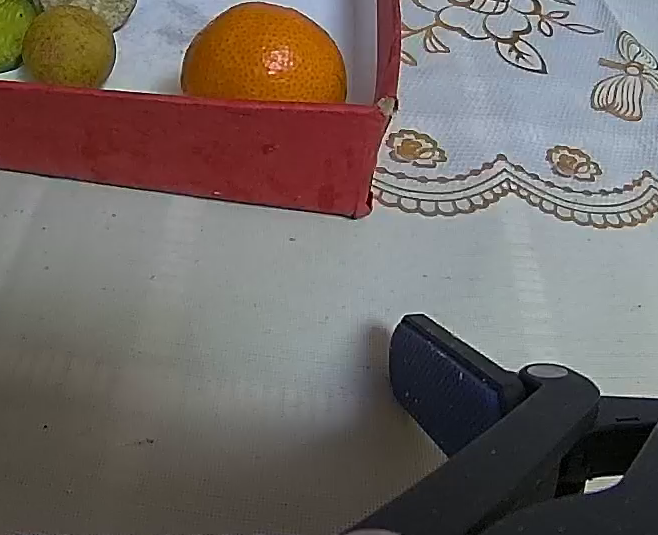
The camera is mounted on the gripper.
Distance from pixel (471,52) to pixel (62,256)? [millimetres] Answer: Approximately 173 mm.
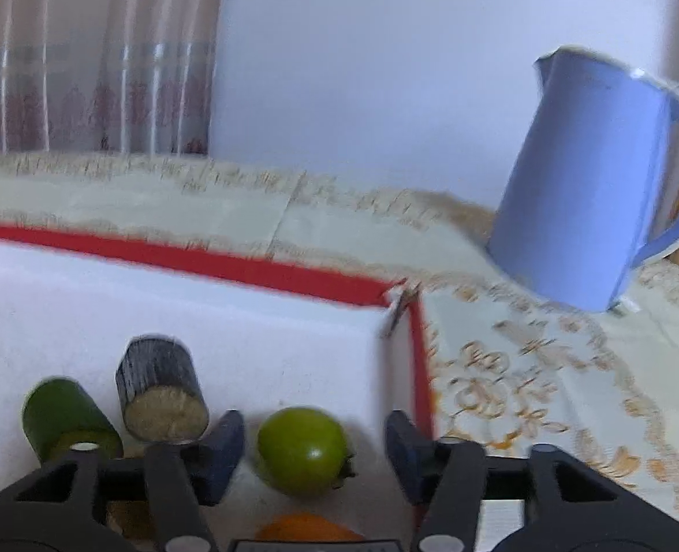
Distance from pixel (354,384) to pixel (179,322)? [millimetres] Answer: Approximately 103 mm.
